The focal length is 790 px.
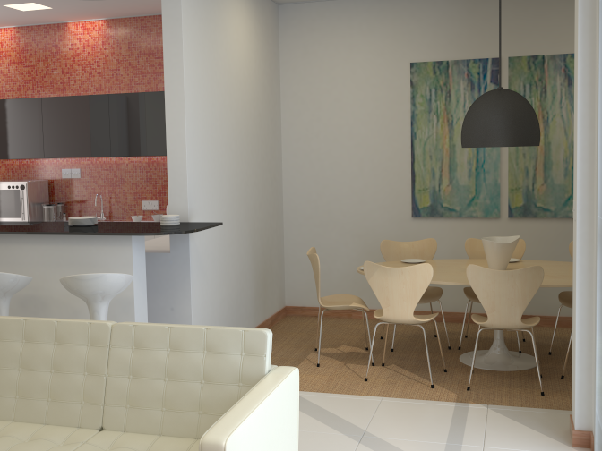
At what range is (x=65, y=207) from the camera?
884cm

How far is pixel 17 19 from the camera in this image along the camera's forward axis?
8.37 meters

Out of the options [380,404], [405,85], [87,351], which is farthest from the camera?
[405,85]

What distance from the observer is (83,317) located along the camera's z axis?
5.38m

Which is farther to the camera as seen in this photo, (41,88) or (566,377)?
(41,88)

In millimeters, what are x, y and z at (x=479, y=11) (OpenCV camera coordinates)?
(1671, -2011, 7502)

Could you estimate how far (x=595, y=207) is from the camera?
174 inches

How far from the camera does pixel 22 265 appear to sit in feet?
17.9

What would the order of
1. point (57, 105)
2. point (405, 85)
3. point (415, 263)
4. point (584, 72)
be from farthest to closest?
1. point (57, 105)
2. point (405, 85)
3. point (415, 263)
4. point (584, 72)

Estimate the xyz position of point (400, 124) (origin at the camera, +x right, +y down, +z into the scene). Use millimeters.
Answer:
(972, -985, 7796)

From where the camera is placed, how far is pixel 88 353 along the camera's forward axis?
12.3ft

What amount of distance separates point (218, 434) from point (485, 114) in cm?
402

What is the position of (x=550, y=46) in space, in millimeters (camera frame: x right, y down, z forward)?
(2282, -1647, 7376)

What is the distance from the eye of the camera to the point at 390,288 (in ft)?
19.0

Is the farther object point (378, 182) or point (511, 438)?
point (378, 182)

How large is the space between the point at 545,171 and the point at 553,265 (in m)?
1.21

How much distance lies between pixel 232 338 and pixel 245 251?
137 inches

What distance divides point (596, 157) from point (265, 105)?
3.83 meters

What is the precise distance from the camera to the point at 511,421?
16.5ft

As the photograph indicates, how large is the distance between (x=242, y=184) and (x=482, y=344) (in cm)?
250

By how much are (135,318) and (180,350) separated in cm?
175

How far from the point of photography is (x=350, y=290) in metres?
8.09
